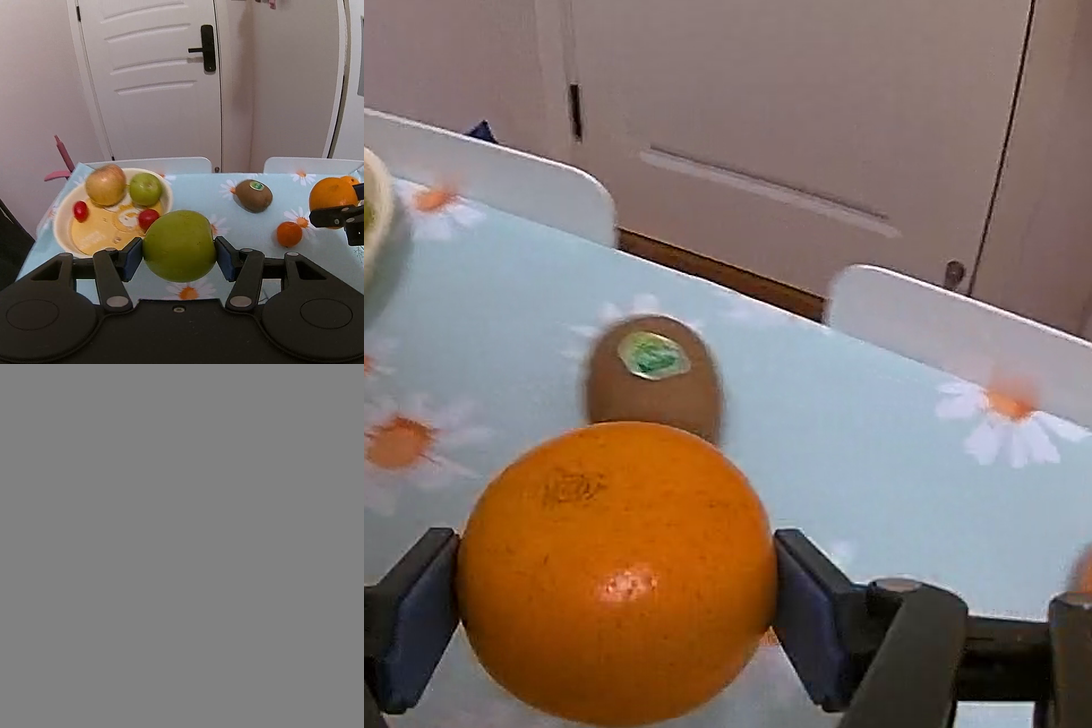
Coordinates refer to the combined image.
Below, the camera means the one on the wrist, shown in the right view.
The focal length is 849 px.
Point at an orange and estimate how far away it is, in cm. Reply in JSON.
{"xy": [616, 601], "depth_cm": 11.4}
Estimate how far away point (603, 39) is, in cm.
139.5
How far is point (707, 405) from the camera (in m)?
0.282
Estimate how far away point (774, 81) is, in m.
1.262
